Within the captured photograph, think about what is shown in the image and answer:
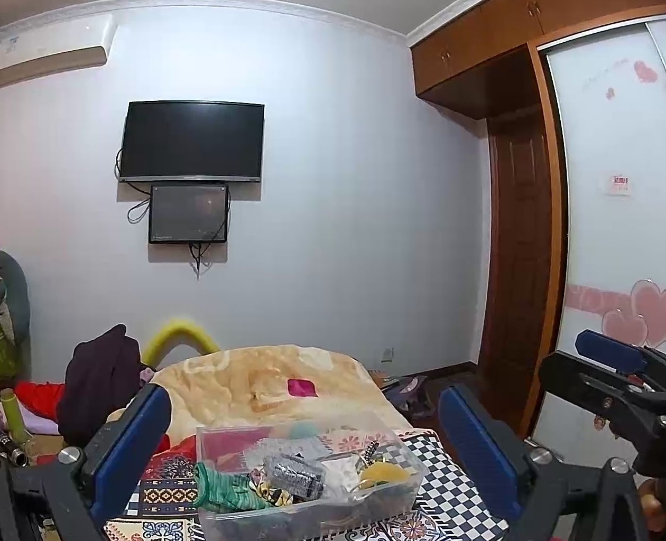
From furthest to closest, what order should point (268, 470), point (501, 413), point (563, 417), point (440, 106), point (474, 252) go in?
point (474, 252), point (440, 106), point (501, 413), point (563, 417), point (268, 470)

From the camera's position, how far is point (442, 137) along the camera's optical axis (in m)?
2.151

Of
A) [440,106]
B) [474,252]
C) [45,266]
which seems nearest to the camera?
[45,266]

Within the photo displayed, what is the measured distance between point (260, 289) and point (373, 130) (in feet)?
3.935

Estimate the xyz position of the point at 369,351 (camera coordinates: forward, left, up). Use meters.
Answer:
(2.028, -0.236, -0.515)

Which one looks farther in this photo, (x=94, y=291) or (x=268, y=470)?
(x=94, y=291)

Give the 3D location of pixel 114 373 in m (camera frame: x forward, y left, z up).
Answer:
(0.767, 0.641, -0.296)

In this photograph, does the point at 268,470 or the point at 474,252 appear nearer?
the point at 268,470

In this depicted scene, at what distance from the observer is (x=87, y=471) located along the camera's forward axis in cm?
5.4

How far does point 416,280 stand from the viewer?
2133mm

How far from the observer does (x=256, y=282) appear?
169.5 cm

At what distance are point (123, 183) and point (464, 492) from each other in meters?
1.776

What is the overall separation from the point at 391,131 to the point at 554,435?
6.483 ft

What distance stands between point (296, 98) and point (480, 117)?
1510 millimetres

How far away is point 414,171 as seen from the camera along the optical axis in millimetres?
2058

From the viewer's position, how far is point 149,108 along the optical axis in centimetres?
131.2

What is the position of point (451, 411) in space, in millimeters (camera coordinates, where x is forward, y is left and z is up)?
(107, -45, -51)

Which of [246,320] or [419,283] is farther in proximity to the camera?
[419,283]

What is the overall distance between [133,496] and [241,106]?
1.703 metres

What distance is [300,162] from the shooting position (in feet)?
5.707

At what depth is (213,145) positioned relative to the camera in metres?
1.472

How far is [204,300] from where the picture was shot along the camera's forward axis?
1.590 meters

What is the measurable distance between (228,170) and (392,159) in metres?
1.041
